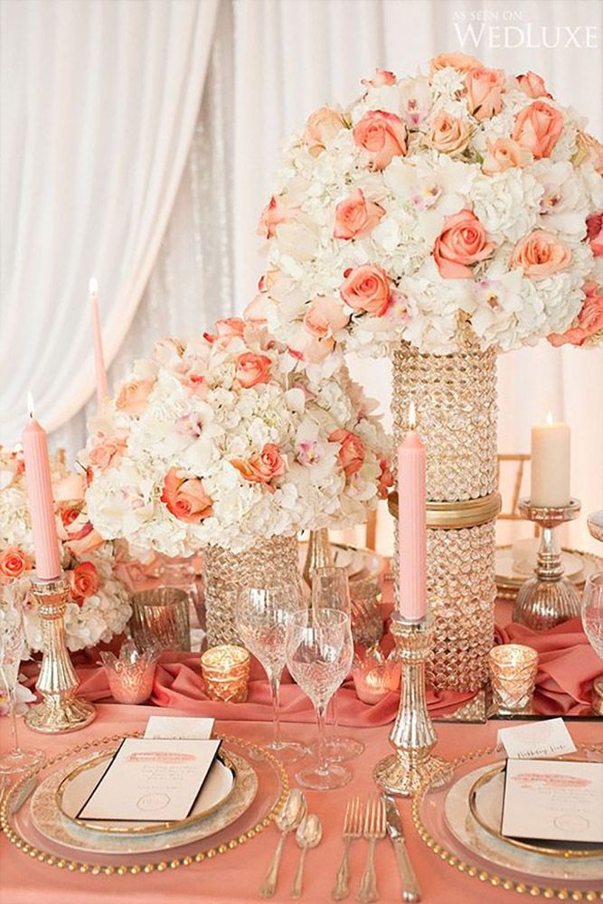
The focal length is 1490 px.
[INFO] the pink taper candle at 412,525 distance to camera: 1.7 m
[INFO] depth of pixel 307,635: 1.8 m
[INFO] the crystal beaded vase at 455,501 depth from viewpoint: 1.9 m
